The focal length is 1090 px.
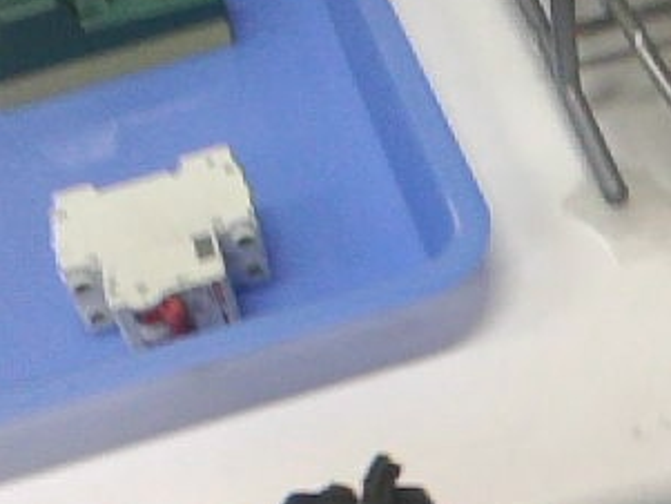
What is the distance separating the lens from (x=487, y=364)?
15.58 inches

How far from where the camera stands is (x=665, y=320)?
39.7cm

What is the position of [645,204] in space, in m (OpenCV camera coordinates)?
(0.123, -0.019, 0.436)

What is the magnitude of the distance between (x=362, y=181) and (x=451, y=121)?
54mm

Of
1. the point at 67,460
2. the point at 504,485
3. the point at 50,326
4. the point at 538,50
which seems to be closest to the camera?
the point at 504,485

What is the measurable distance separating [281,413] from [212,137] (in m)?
0.156

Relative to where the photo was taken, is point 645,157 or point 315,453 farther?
point 645,157

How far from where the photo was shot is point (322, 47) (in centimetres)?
53.0

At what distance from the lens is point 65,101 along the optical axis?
53.1 centimetres

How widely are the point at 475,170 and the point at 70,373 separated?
0.189m

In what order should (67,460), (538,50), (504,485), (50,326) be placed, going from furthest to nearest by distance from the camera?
(538,50), (50,326), (67,460), (504,485)

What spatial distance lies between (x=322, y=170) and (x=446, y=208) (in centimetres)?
8.0

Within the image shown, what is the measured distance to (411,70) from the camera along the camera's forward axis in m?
0.467

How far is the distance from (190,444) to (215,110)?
180 mm

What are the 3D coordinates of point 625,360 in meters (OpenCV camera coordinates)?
(0.103, 0.039, 0.388)

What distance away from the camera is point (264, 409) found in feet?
1.301

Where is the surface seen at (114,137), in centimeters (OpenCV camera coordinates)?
(-10.1, -5.2, 50.8)

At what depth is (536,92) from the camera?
1.612ft

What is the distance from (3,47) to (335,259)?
0.637 feet

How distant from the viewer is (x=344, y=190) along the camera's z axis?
0.463m

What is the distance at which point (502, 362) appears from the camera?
39.5 cm

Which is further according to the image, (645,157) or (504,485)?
(645,157)

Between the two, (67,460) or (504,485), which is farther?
(67,460)
